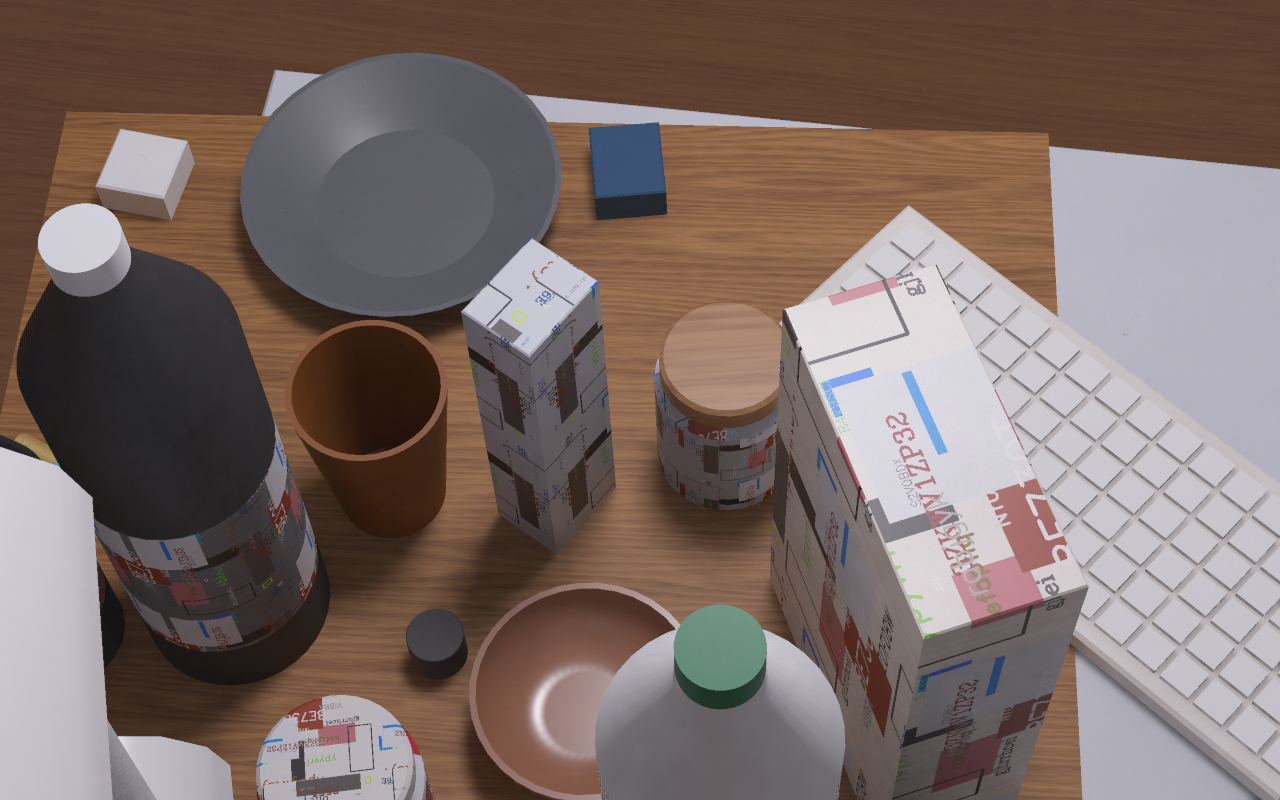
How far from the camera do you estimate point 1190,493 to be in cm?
107.2

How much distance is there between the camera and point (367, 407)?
3.554 feet

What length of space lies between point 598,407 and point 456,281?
0.16 meters

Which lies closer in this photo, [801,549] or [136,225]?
[801,549]

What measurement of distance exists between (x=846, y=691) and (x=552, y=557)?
183 mm

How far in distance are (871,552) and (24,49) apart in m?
1.41

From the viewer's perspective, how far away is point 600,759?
0.78 meters

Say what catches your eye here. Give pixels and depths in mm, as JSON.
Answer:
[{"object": "box", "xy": [916, 544], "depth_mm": 813}, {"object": "plate", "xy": [399, 183], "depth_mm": 1191}]

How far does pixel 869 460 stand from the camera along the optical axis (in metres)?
0.83

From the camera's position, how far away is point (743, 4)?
2.04m

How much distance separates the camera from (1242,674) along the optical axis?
1026 millimetres

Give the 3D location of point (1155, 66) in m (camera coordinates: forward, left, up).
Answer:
(1.988, -0.456, 0.295)

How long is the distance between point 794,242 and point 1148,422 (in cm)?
20.6

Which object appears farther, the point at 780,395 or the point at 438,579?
the point at 438,579

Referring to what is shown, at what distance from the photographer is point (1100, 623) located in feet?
3.41

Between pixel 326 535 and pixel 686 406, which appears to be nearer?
pixel 686 406

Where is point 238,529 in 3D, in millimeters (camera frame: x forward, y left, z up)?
(937, 168, -54)

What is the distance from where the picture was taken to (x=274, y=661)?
1.05m
